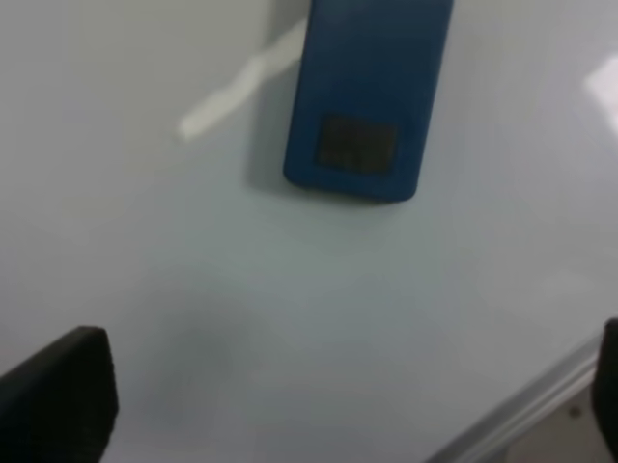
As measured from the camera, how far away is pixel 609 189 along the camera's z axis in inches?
10.14

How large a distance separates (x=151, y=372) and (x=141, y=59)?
0.129 m

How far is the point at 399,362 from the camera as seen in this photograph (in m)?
0.258

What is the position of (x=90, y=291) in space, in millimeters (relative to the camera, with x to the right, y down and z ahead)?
(-89, 26, 243)

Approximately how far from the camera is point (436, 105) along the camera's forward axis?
25.2 cm

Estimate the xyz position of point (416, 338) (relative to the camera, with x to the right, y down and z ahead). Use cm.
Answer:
(4.8, 4.8, 25.8)

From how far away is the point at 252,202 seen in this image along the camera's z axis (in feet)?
0.808

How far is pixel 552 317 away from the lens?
259mm

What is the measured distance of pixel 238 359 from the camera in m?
0.252

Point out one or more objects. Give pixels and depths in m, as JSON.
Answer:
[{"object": "blue whiteboard eraser", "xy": [369, 96], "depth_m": 0.224}, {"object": "glossy whiteboard", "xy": [193, 269], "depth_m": 0.246}]

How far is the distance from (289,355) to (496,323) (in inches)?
3.61

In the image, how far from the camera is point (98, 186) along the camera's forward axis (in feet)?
0.784

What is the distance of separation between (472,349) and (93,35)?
205 millimetres

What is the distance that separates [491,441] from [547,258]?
8.3cm

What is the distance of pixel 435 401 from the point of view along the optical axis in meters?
0.259
